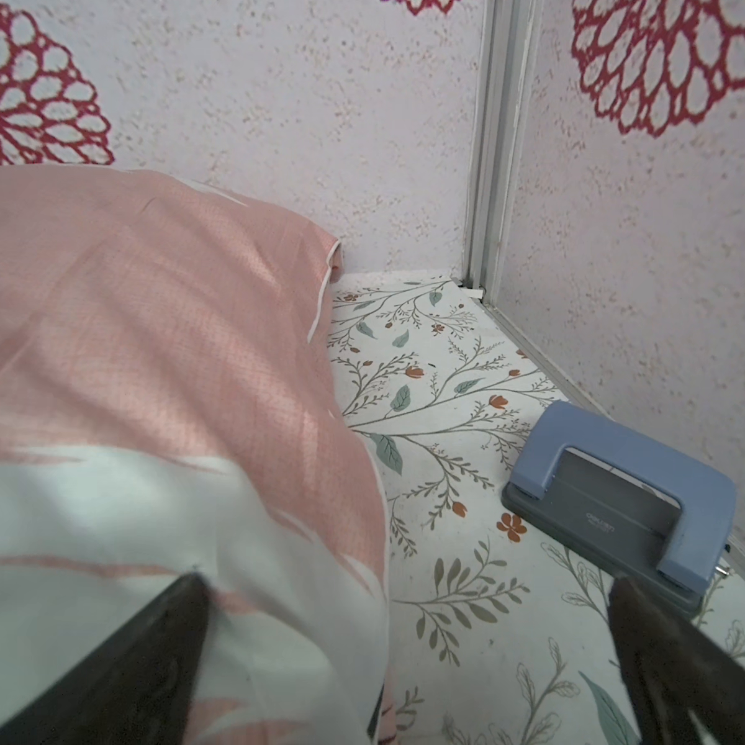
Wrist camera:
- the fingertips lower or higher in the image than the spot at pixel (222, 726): Higher.
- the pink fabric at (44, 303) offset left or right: Left 5.1 in.
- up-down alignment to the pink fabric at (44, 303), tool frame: Up 1.6 in.
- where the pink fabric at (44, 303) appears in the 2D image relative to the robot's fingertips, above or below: Above.
